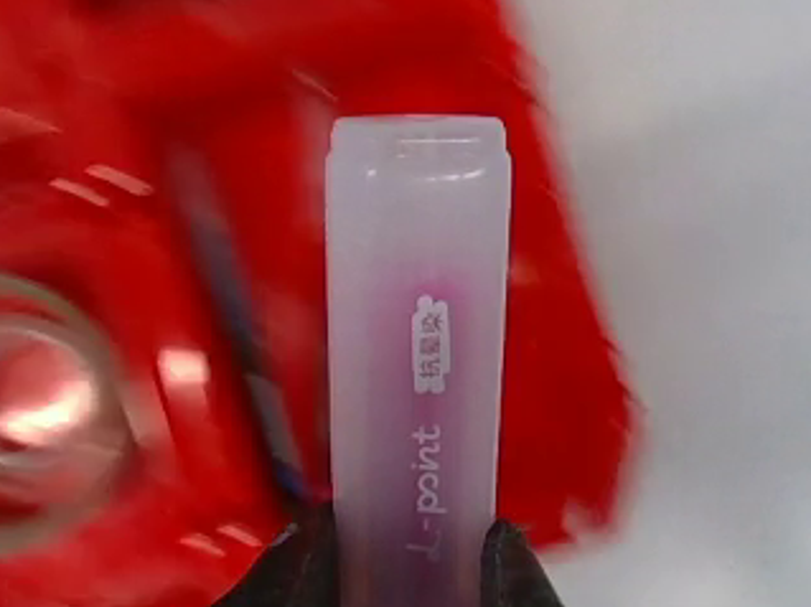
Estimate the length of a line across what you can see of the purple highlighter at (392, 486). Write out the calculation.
True size ≈ 2.2 cm
Endpoints: (334, 486), (494, 486)
Apparent size = 494 - 334 = 160 px
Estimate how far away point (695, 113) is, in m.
0.366
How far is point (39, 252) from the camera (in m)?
0.306
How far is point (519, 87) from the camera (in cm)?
27.6
